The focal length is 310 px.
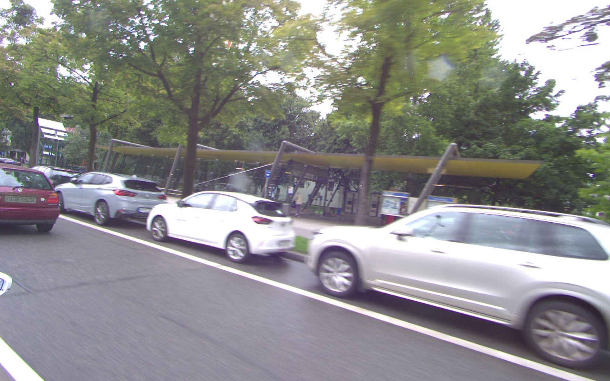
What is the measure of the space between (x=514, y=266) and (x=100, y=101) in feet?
63.8

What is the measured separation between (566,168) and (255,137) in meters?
26.6

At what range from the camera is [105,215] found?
9.12 metres

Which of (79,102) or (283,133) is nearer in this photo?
(79,102)

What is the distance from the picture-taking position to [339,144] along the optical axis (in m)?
34.9

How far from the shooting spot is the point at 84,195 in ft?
31.5

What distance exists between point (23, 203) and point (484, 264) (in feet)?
26.3

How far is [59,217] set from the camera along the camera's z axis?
6517mm

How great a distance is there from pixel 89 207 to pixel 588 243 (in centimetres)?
1178

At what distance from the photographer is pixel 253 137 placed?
34.0m

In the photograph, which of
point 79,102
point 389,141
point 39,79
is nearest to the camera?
point 79,102

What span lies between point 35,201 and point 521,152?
21990 mm

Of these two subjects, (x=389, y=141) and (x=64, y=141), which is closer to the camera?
(x=389, y=141)

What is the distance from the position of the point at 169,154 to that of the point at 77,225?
62.3ft

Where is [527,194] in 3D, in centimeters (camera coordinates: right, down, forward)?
(1410, -30, 2000)

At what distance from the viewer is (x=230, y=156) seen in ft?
74.9

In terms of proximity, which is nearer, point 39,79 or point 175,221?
point 175,221

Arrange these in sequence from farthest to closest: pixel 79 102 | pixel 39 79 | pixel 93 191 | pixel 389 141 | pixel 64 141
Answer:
pixel 64 141 > pixel 389 141 > pixel 39 79 > pixel 79 102 > pixel 93 191

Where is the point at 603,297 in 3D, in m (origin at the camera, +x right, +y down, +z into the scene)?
(3.35, 1.07, 3.54)

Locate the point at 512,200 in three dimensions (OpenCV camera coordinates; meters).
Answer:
(11.65, 0.08, 17.74)

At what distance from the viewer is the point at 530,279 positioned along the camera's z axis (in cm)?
389

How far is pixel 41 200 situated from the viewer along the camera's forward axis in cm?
624

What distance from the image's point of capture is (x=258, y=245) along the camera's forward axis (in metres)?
6.57
